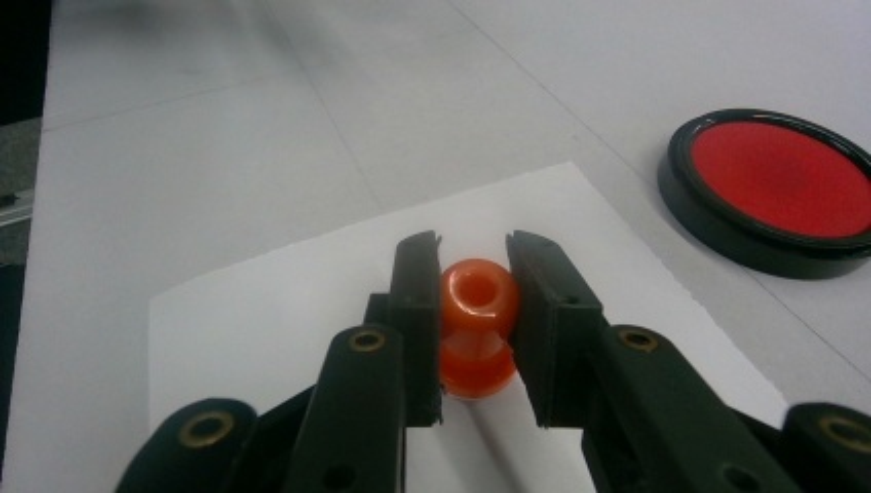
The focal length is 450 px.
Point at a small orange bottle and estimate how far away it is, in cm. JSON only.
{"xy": [479, 286], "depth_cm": 9.4}
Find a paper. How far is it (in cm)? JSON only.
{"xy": [245, 323], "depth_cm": 12.6}
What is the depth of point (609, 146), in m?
0.172
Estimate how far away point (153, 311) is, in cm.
12.8
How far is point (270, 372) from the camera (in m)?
0.117
